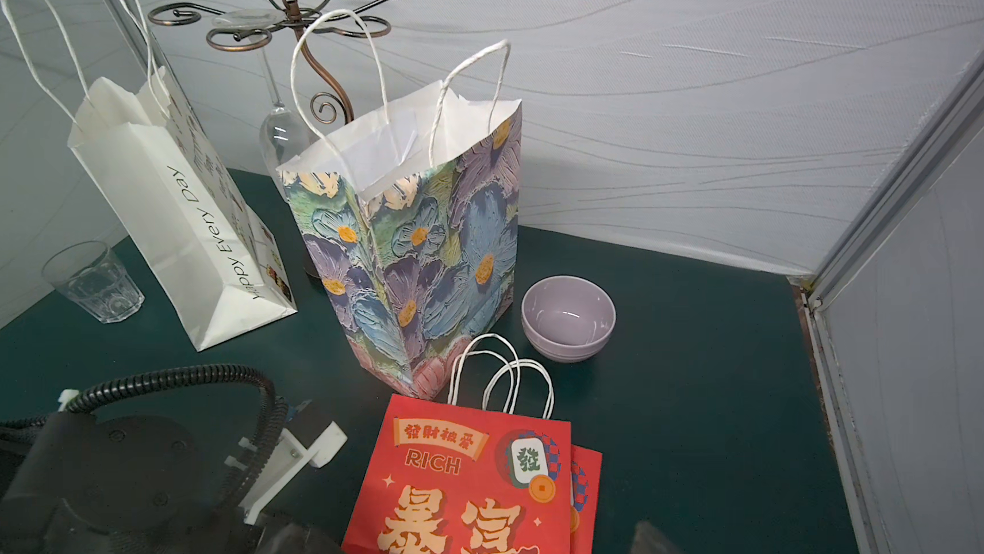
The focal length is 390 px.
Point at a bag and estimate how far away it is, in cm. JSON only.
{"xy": [141, 146], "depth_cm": 41.2}
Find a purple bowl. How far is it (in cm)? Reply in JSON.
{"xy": [566, 304], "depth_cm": 53.5}
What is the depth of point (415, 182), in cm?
30.6
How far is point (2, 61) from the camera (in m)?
0.570
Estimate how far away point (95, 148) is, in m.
0.385
